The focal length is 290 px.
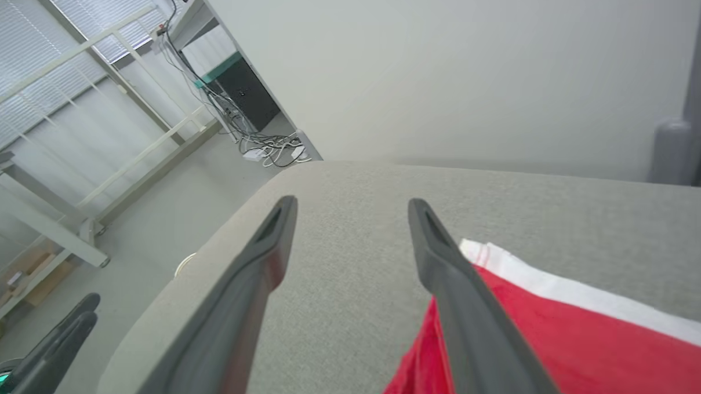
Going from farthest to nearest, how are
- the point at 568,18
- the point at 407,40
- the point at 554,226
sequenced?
the point at 407,40
the point at 568,18
the point at 554,226

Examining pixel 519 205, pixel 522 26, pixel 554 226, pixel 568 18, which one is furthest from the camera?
pixel 522 26

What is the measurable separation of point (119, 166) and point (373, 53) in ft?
9.817

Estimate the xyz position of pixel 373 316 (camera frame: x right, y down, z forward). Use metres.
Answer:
(0.020, 0.104, 0.250)

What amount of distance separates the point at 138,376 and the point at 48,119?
9.921 ft

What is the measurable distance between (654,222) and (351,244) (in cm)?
26.9

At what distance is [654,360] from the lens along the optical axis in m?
0.122

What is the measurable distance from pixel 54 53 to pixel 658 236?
11.396 ft

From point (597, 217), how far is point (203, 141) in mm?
3166

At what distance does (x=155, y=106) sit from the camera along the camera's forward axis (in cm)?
267.7

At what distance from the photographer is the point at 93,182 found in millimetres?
2535

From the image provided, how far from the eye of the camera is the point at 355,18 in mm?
576

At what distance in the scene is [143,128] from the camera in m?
2.686

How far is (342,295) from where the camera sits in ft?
0.920

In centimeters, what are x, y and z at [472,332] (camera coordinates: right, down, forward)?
(2.7, 3.0, 6.2)

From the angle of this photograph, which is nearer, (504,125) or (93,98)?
(504,125)

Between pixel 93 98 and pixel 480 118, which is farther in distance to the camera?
pixel 93 98

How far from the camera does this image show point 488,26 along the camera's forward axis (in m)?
0.437

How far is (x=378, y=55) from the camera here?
1.996ft

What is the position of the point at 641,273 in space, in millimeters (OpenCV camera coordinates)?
(202, 54, 186)

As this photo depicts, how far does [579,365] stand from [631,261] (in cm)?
11.5

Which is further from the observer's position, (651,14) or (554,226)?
(651,14)

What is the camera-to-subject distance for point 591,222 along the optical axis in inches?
9.12
